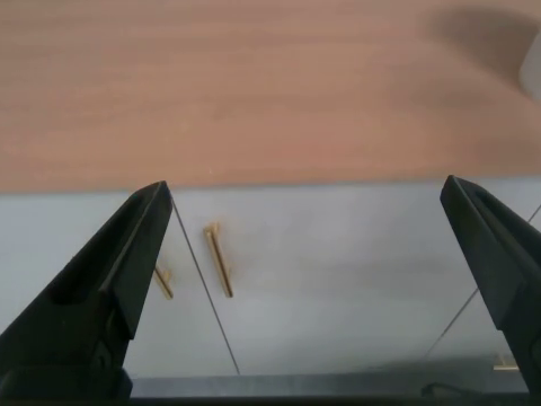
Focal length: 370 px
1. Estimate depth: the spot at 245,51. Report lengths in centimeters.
49.2 centimeters
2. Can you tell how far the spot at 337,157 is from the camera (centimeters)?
34.9 centimeters
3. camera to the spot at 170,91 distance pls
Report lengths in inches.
17.0 inches
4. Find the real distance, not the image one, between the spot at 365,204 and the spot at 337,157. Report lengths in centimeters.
6.1 centimeters
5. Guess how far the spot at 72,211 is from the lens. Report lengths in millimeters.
377 millimeters
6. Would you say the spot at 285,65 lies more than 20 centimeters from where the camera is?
yes
